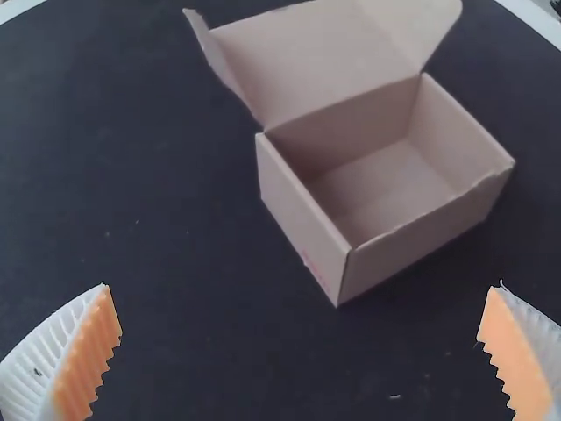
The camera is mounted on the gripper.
Operator: What depth would a depth sensor at the camera report for the box located at x=376, y=202?
Robot: 447 mm
Operator: Report the depth value at the spot at pixel x=549, y=258.
Robot: 420 mm
Operator: distance from the spot at pixel x=33, y=159 to the box located at x=376, y=202?
Robot: 384 mm
Operator: distance from camera to the spot at pixel x=487, y=110?
Robot: 533 mm
Operator: Along the viewing direction, how far away is the spot at pixel x=33, y=159?
Robot: 473 mm
Operator: Find the distance between the spot at pixel x=61, y=150 and the camera.
Robot: 481 mm
Operator: Need to know the nearer one: the spot at pixel x=63, y=211 or the spot at pixel x=450, y=344.
Robot: the spot at pixel x=450, y=344
